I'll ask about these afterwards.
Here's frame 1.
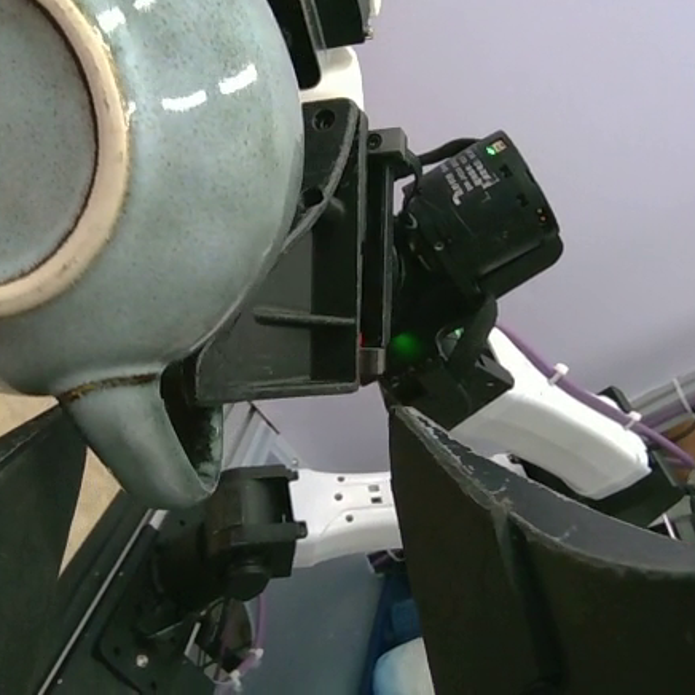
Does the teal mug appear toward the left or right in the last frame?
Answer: left
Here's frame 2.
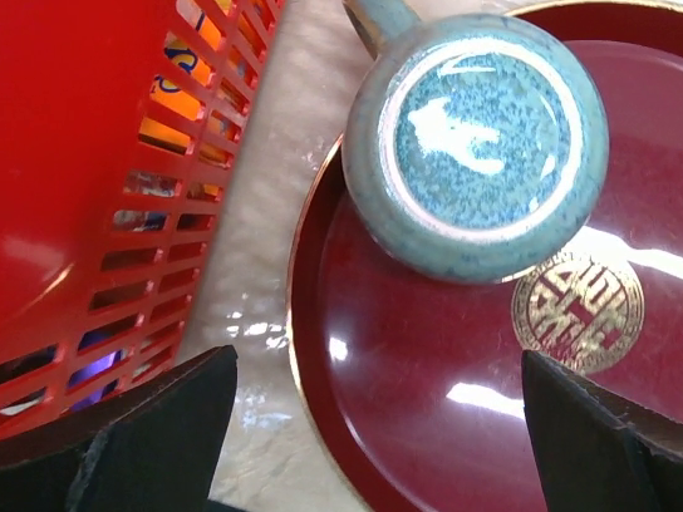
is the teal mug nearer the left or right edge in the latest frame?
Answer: right
